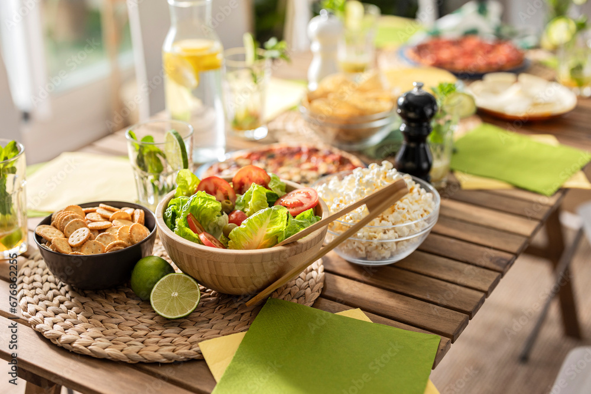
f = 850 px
Operator: Distance of the wooden salad tongs near (374, 209) from the lens? Round it. Reply in plain English.
Robot: About 111 cm from the camera.
Operator: Compute the depth difference, the surface at (161, 173) minus the woven wicker placemat near (136, 318). Round it. Reply in plain English.
Robot: The gap is 21 cm.
Operator: What is the distance between the glass bowl near (382, 236) and the glass bowl of popcorn near (388, 224), measured point to point? Round it. Reply in plain English.
Robot: About 2 cm apart.
Operator: How far away from the viewer does the surface at (243, 276) sit? Round it. Reply in plain English.
Robot: 104 cm or so.
